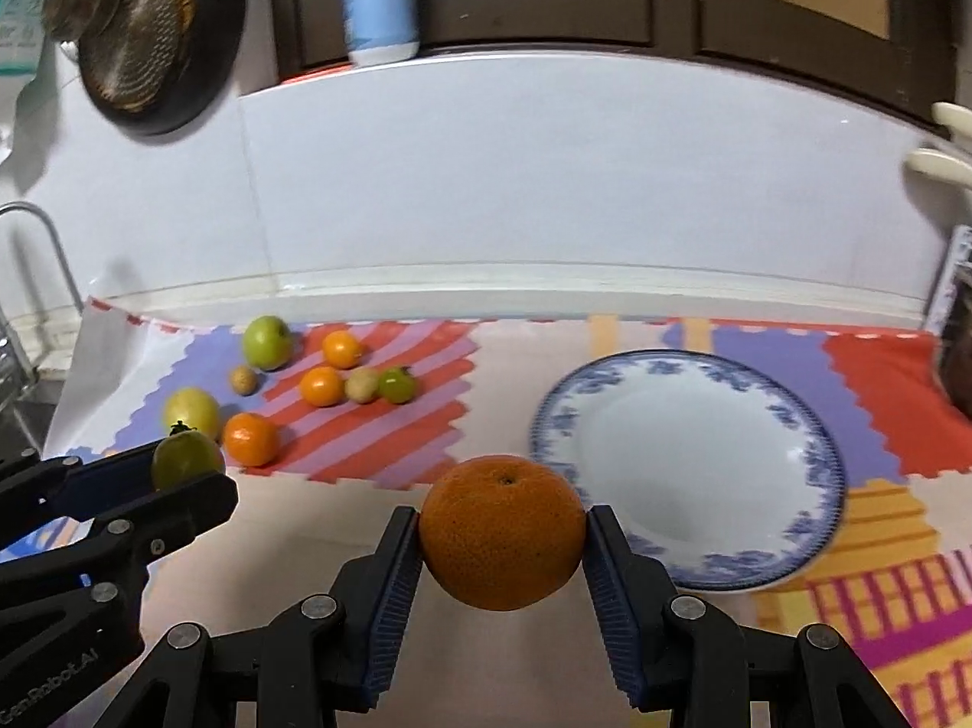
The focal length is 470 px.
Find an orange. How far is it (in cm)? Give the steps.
Position in the image: (501, 521)
Edge pixels: (419, 533), (585, 533)
Size in pixels = 585 − 419 = 166 px
Physical size ≈ 3.8 cm
Depth = focal length × physical size / size in pixels = 470 × 3.8 / 166 = 10.8 cm
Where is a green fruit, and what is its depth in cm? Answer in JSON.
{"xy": [267, 342], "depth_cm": 36.9}
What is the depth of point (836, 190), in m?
0.32
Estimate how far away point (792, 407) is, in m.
0.31
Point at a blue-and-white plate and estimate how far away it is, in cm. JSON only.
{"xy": [718, 473], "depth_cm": 27.5}
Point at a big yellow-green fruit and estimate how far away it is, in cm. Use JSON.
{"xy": [190, 407], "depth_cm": 28.9}
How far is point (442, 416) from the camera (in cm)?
33.5
